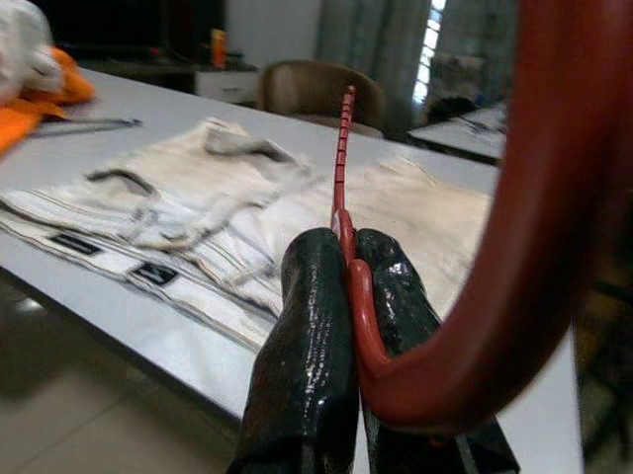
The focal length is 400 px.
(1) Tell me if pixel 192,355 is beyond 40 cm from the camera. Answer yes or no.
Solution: No.
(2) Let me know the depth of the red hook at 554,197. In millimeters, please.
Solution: 38 mm.
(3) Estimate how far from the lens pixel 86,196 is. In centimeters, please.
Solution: 43.6 cm.
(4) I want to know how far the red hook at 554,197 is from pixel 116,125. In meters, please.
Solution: 0.816 m.
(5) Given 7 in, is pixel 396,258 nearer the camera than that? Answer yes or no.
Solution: Yes.
